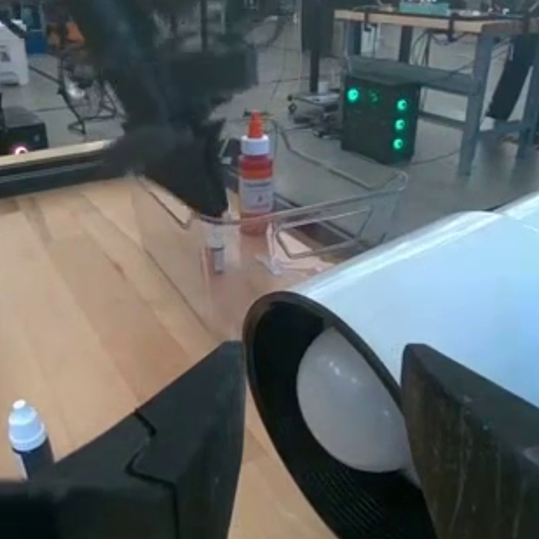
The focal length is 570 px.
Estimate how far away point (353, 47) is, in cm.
386.4
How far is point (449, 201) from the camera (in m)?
2.799
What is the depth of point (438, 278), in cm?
18.0
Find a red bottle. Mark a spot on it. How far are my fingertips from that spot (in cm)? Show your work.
Where the fingertips would meet: at (322, 378), depth ≈ 10.9 cm
Red bottle: at (257, 163), depth ≈ 51.8 cm
Forward = object depth − fingertip depth = 51.8 − 10.9 = 40.9 cm
Right of the fingertips ≈ -2.0 cm
Down from the fingertips ≈ -12.8 cm
Straight-line distance = √(forward² + right² + down²) = √(40.9² + (-2.0)² + (-12.8)²) = 42.9 cm
